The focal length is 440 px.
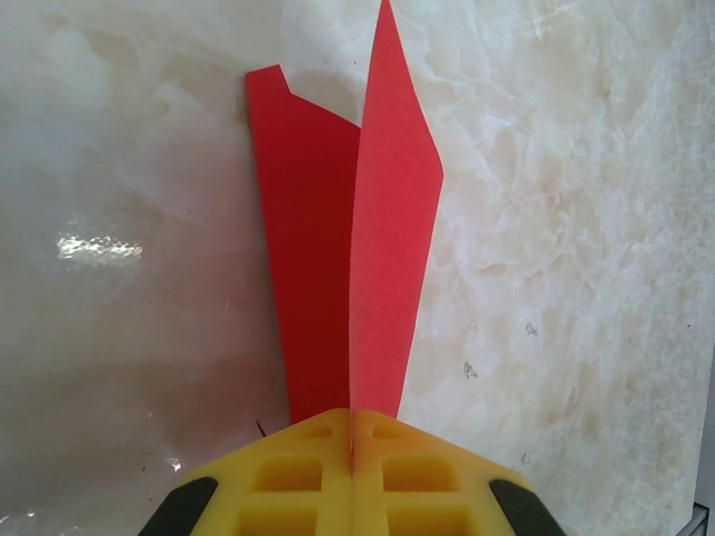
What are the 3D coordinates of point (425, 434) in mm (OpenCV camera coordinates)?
(13, 29, 78)

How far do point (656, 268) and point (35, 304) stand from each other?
1.311 feet

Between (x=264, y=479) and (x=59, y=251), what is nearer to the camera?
(x=264, y=479)

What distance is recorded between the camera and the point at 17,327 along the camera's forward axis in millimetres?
90

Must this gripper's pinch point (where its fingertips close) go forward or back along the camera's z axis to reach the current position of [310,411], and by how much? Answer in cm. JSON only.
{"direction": "forward", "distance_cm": 4.1}

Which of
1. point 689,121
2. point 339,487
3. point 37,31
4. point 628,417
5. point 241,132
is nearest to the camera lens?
point 339,487

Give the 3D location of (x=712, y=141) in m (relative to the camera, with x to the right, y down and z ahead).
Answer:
(0.348, -0.126, 0.418)

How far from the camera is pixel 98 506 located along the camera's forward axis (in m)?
0.102

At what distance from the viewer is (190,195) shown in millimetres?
110

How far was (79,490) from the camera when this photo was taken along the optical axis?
0.100 m

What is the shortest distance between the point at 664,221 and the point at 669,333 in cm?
10.5

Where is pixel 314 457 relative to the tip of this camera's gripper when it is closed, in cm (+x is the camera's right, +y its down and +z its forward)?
(-0.7, -0.4, -2.3)

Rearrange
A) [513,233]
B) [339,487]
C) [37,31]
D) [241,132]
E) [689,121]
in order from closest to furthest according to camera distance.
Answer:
[339,487] → [37,31] → [241,132] → [513,233] → [689,121]

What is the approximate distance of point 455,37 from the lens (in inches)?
6.62

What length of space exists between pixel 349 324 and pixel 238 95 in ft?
0.237

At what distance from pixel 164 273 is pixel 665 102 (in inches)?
14.97

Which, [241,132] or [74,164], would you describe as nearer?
[74,164]

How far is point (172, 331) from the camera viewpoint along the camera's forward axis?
0.110 metres

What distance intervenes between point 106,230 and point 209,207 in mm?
25

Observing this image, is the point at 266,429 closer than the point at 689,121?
Yes

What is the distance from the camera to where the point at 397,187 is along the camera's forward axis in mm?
147

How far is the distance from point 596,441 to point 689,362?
0.735ft

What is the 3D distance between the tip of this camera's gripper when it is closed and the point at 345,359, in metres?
0.047

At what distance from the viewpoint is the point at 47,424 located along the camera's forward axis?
9.5 cm

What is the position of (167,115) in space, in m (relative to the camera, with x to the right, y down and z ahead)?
(-0.044, -0.037, 0.104)

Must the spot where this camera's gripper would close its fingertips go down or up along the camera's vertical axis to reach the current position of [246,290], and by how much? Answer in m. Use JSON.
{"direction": "up", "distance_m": 0.029}

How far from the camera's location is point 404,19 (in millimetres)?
150
